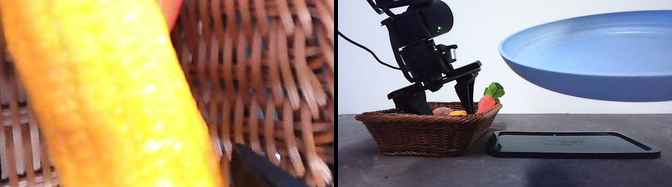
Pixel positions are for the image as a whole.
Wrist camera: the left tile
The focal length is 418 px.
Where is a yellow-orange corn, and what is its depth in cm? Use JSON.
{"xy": [102, 112], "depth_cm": 11.2}
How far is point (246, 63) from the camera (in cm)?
14.0
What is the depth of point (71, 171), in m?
0.117
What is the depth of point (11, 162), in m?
0.147
